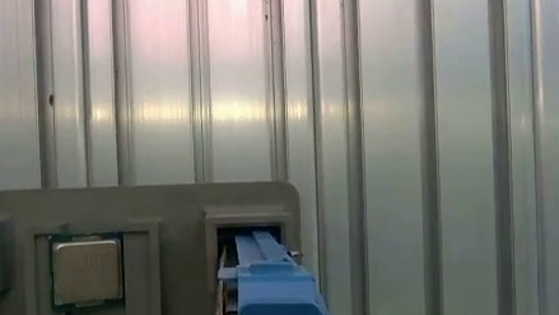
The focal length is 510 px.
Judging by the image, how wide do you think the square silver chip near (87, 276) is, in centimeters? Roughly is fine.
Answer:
3 cm, roughly.
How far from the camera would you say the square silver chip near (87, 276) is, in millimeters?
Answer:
The camera is 245 mm from the square silver chip near (87, 276).
